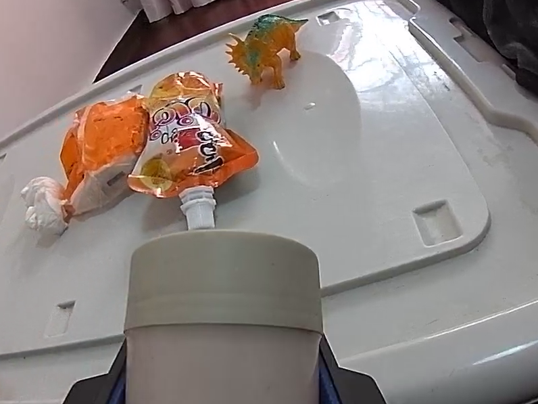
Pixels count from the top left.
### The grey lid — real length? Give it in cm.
approximately 4.5 centimetres

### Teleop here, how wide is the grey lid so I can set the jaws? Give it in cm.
approximately 2.0 centimetres

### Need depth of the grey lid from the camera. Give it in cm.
approximately 8.8 centimetres

